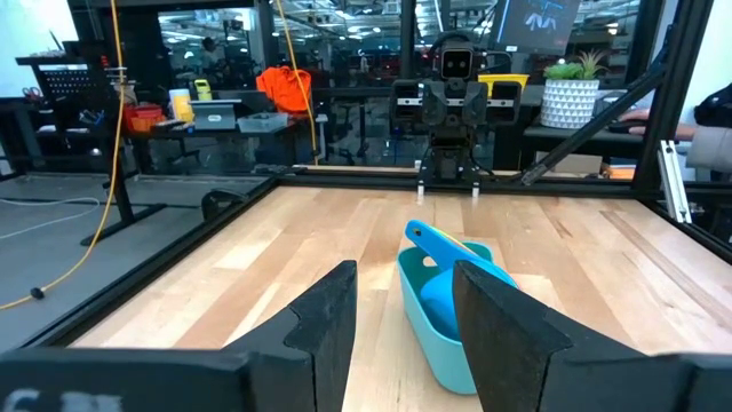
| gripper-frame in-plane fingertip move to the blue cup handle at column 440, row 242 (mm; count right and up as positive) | [56, -92] |
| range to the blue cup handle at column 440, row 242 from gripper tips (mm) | 246 |
